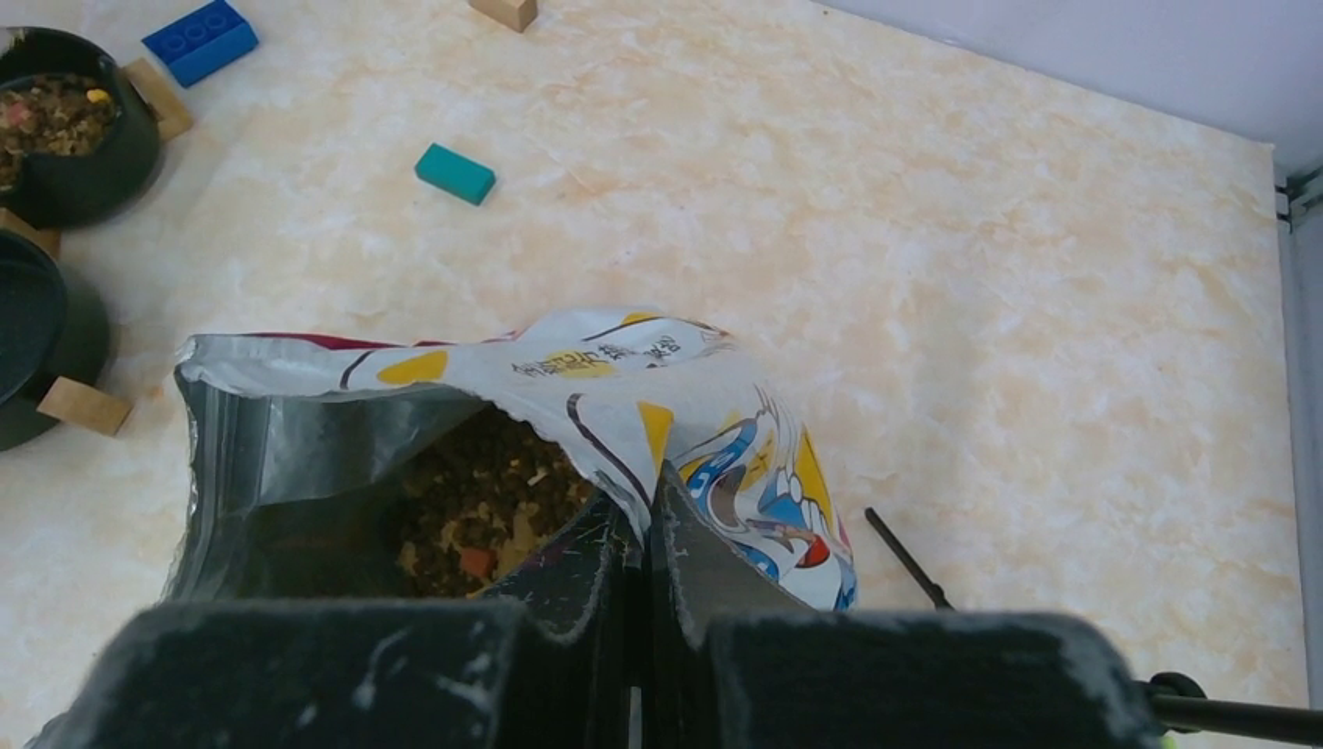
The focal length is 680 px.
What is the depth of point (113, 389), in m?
0.406
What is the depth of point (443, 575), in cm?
31.5
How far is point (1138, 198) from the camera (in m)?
0.547
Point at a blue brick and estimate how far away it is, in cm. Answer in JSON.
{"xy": [198, 39], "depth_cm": 47.3}
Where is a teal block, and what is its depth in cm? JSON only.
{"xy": [453, 172], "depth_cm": 47.0}
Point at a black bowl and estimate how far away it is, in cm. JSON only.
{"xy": [63, 125], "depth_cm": 41.7}
